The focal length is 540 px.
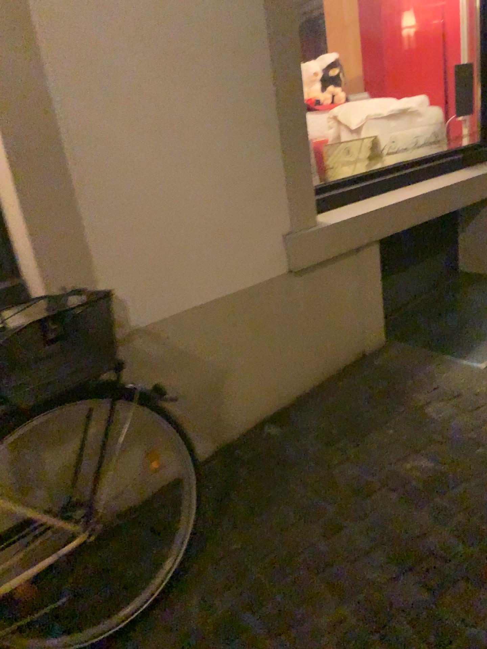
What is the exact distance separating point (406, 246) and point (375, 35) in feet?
5.98

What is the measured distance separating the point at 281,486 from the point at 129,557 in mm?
560

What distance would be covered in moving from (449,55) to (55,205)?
2937mm

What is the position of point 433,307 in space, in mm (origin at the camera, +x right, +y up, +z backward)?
(1066, 59, -3002)

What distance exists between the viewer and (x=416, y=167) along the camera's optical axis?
305 centimetres

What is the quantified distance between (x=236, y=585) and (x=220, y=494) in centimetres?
40

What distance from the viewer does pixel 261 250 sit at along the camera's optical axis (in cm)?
212

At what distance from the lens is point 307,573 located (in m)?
1.55

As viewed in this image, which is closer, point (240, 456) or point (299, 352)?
point (240, 456)

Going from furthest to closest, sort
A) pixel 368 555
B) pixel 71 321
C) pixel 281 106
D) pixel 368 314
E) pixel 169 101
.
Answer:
pixel 368 314 → pixel 281 106 → pixel 169 101 → pixel 368 555 → pixel 71 321

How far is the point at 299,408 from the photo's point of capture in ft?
7.66

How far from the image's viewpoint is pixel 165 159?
1.77 m

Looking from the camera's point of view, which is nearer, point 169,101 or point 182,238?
point 169,101

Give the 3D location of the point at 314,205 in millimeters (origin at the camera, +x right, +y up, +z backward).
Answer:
(343, 533, -2564)

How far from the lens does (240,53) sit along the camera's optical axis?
1894 mm

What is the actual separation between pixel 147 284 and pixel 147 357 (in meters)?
0.26

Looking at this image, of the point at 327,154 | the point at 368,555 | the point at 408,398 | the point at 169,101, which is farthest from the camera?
the point at 327,154

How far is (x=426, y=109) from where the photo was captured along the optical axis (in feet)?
11.3

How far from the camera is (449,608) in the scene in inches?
54.6

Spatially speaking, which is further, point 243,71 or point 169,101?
point 243,71

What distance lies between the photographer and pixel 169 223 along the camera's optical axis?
182 cm

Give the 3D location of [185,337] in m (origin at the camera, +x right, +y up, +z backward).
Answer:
(-0.21, -0.07, -1.95)

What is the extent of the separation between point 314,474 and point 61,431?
0.89 meters
